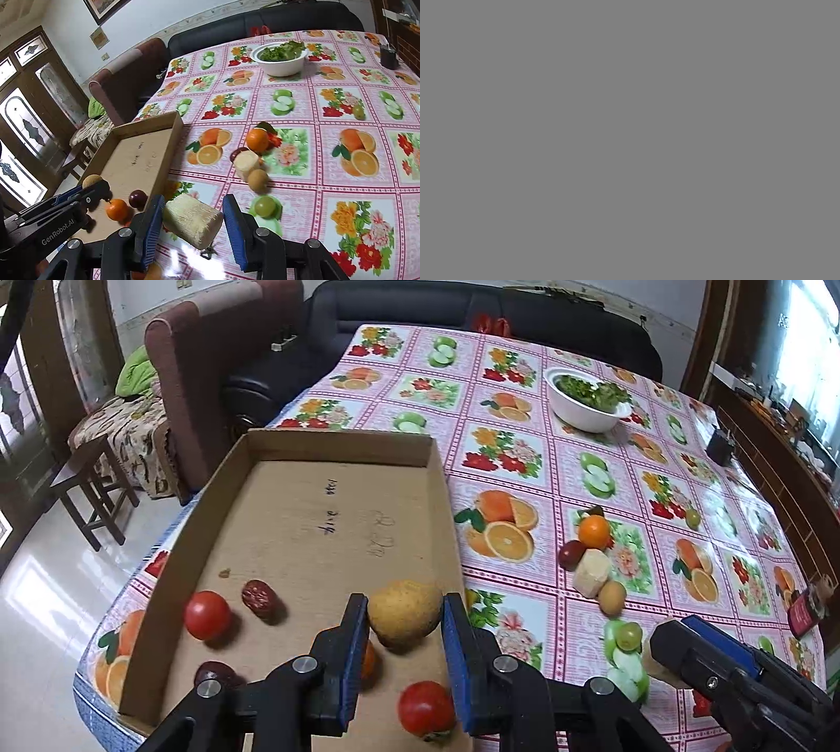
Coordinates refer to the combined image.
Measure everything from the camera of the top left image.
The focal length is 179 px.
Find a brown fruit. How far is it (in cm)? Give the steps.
Location: (257, 181)
Edges: (254, 192), (260, 169)
Apparent span = √((260 − 254)² + (192 − 169)²) = 24 px
Real span ≈ 2.8 cm
Distance = focal length × real span ÷ apparent span = 179 × 2.8 ÷ 24 = 20.9 cm
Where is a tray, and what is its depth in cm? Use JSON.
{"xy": [140, 129], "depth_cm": 42.2}
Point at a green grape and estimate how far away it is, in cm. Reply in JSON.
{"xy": [266, 205], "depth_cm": 17.6}
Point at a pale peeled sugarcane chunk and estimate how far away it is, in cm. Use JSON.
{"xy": [192, 221], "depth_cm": 10.4}
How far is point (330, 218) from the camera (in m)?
0.141
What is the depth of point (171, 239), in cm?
21.0
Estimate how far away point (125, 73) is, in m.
1.370
